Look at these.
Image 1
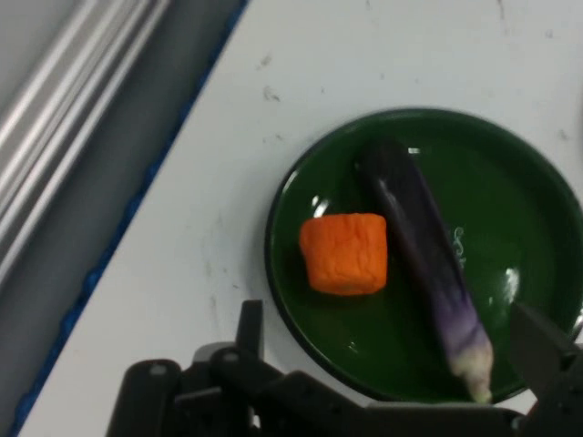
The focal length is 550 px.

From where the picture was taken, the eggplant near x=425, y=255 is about 377 mm away.
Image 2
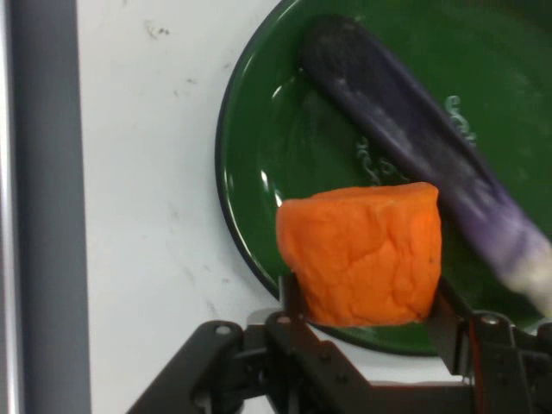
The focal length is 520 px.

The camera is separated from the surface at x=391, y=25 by 307 mm.
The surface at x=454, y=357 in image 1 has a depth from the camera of 350 mm.
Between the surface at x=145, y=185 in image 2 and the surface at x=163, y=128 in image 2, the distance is 40 mm.
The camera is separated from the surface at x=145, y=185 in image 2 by 351 mm.
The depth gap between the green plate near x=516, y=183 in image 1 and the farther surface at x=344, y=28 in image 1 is 83 mm.
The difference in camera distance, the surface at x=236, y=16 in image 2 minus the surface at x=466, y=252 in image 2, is 50 mm.
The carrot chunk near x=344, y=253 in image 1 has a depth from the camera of 374 mm.
